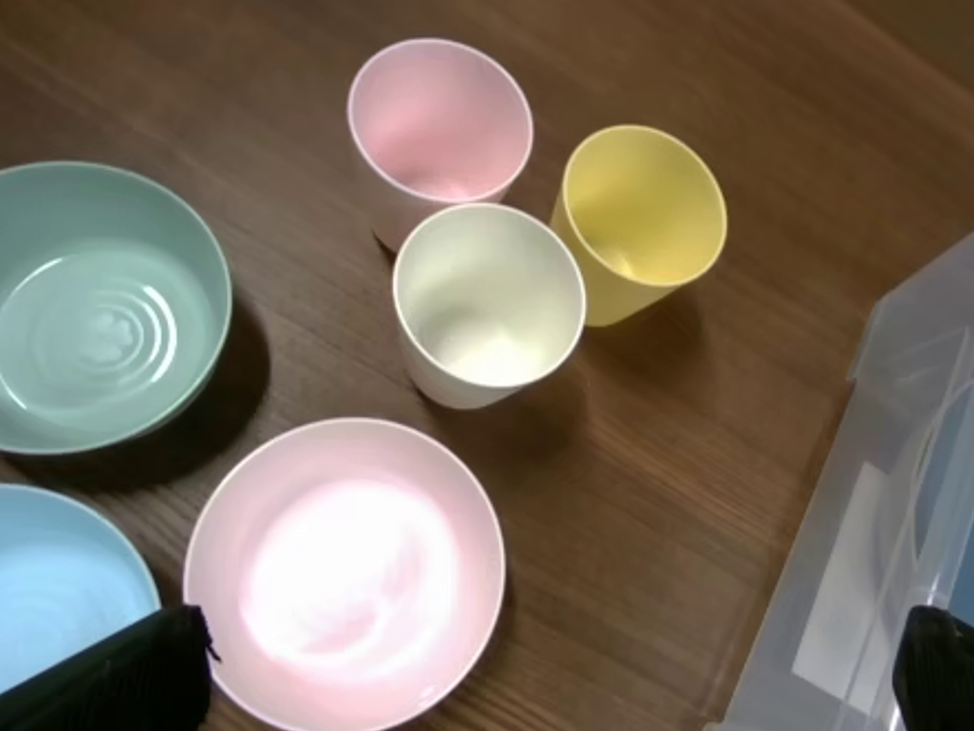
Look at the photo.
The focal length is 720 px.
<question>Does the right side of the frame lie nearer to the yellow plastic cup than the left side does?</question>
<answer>yes</answer>
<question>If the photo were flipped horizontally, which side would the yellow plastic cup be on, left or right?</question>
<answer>left</answer>
